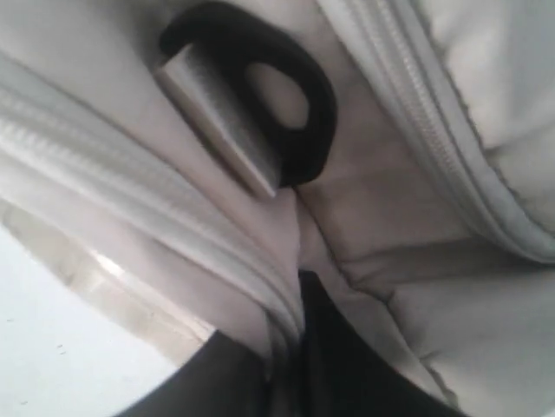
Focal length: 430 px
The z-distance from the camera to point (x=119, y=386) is 10 inches.
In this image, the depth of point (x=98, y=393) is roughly 10 inches.
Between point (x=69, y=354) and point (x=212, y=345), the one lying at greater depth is point (x=69, y=354).
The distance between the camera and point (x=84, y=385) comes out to 10 inches.
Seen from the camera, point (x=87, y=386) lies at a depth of 10 inches.
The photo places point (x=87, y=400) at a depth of 10 inches.
